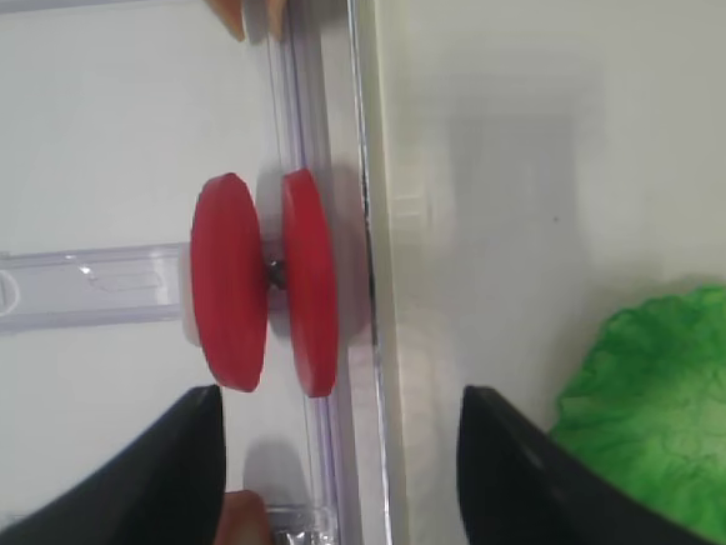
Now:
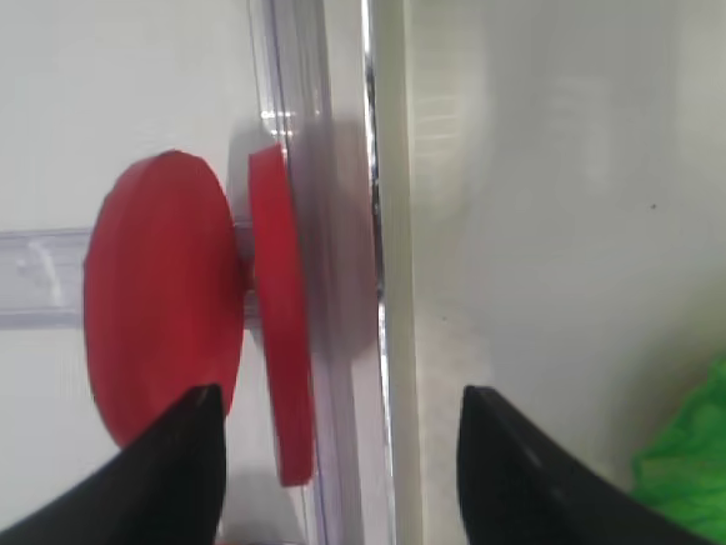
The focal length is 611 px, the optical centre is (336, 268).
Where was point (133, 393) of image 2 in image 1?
[218, 322]
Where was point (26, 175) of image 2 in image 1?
[101, 208]
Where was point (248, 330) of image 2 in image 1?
[269, 321]
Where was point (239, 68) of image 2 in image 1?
[265, 128]
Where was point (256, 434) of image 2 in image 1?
[273, 409]
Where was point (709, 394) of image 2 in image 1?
[603, 344]
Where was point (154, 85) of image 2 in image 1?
[203, 140]
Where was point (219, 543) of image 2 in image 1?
[240, 508]
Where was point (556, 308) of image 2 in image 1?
[496, 294]
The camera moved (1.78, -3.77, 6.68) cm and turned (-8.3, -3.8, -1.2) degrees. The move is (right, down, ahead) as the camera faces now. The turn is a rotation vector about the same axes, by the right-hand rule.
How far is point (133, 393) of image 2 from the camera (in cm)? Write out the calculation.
Same point in image 1: (218, 322)
Lens distortion: small
Corrected for the turn = (218, 322) rotated by (8.3, 3.8, 1.2) degrees = (260, 231)
Parallax in y = 231 - 393 = -162 px
Pixels from centre = 231 - 268 = -37 px
Depth = (focal length × move down - pixels from centre × move ahead) / parallax = (611 × (-3.77) - (-37) × 6.68) / (-162) = (-2303.47 - (-247.16)) / (-162) = -2056.31 / (-162) = 12.7 cm
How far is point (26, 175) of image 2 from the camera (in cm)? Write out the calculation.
Same point in image 1: (101, 208)
Lens distortion: small
Corrected for the turn = (101, 208) rotated by (8.3, 3.8, 1.2) degrees = (143, 115)
Parallax in x = 143 - 26 = 117 px
Pixels from centre = 143 - 336 = -193 px
Depth = (focal length × move right - pixels from centre × move ahead) / parallax = (611 × 1.78 - (-193) × 6.68) / 117 = (1087.58 - (-1289.24)) / 117 = 2376.82 / 117 = 20.3 cm
